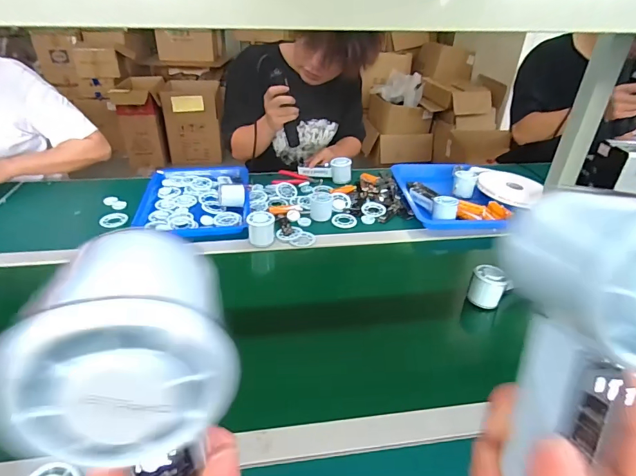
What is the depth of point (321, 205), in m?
0.90
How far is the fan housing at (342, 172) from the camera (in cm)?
108.4
